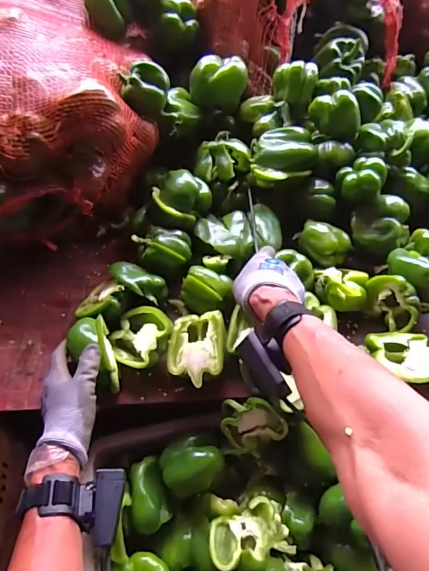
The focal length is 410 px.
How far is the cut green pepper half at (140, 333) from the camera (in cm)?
54.3
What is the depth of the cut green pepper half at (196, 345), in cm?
53.8
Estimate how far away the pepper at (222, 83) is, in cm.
68.8
